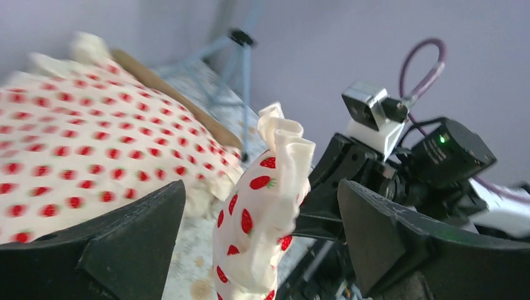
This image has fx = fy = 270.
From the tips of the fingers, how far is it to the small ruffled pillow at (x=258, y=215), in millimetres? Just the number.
24
